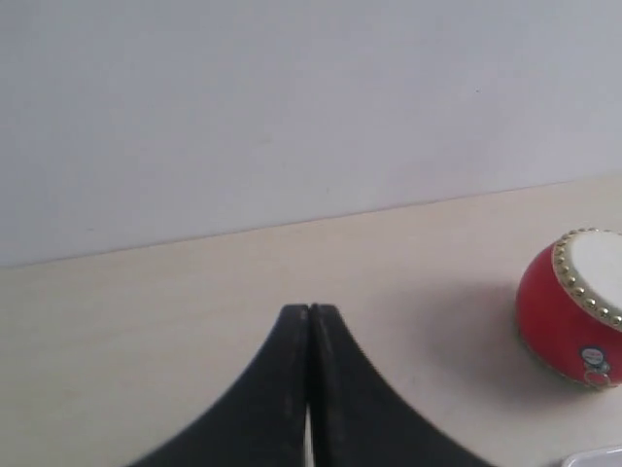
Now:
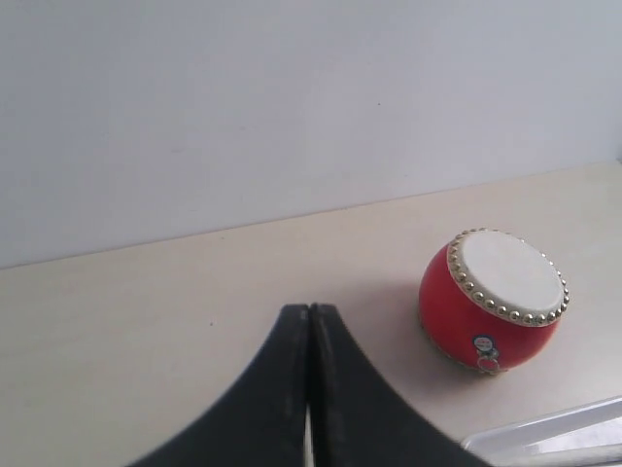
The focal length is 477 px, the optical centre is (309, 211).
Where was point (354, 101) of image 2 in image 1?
[448, 89]
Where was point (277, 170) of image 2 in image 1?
[363, 163]
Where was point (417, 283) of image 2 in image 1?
[515, 286]
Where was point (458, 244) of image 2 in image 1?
[565, 245]
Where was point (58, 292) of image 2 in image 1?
[152, 278]
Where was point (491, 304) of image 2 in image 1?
[604, 312]
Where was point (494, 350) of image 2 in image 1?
[604, 364]
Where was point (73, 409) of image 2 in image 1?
[164, 392]
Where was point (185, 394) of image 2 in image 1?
hidden
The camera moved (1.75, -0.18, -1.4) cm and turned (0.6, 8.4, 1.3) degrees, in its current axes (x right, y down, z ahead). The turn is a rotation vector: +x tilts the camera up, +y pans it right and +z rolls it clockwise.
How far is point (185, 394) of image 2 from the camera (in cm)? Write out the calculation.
Same point in image 1: hidden, so can't triangulate
Estimated depth: about 43.3 cm
